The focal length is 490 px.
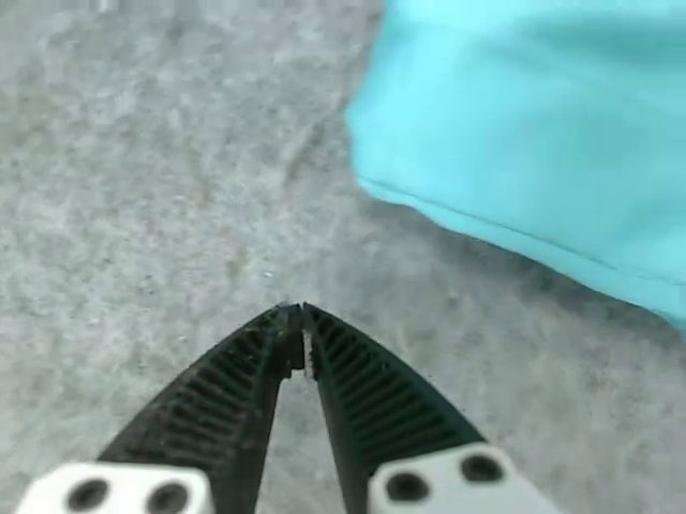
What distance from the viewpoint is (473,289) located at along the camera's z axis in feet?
0.518

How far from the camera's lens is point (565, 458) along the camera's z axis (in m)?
0.173

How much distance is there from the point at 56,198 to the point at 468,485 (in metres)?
0.127

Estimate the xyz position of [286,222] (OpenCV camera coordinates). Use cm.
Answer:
(-1.5, -0.8, 14.6)

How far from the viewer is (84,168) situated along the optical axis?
136mm

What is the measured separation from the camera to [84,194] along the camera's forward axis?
0.451ft

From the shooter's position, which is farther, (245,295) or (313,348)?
(245,295)

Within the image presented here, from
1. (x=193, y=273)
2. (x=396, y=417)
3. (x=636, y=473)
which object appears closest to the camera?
(x=396, y=417)

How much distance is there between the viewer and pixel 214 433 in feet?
0.285

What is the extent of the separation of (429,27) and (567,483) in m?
0.160

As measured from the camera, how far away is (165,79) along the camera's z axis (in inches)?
5.34

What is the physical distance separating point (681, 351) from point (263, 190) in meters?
0.157

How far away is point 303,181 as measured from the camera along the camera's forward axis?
145 mm

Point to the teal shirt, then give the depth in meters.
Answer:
(536, 129), 0.126 meters

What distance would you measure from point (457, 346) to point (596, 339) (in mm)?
50

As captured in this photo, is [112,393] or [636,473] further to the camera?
[636,473]

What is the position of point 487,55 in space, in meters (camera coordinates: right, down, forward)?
(0.038, -0.049, 0.123)

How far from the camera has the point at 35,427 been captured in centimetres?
14.4
